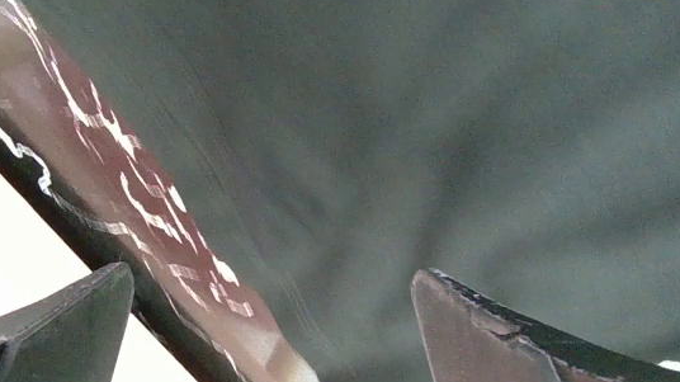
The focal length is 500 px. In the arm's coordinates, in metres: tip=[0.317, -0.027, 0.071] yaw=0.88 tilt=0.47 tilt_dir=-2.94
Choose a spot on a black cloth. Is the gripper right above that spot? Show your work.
Black cloth: pixel (376, 93)
Going straight down, the gripper lands at: (329, 185)
Offset right in the image ≈ 0.015 m
Offset up in the image ≈ 0.041 m
Image right, in the arm's axes = (cos(yaw), sin(yaw)) = (cos(0.88), sin(0.88)) = (0.637, 0.771)
Image up, in the arm's axes = (-sin(yaw), cos(yaw)) = (-0.771, 0.637)
Move = offset right × image right + offset up × image up = 0.015 × (0.637, 0.771) + 0.041 × (-0.771, 0.637) = (-0.022, 0.038) m
New position = tip + move = (0.317, -0.027) + (-0.022, 0.038) = (0.295, 0.011) m
Distance to move = √((-0.022)² + 0.038²) = 0.044 m
Lined up (within 0.02 m)? 0.044 ≥ 0.02, so no
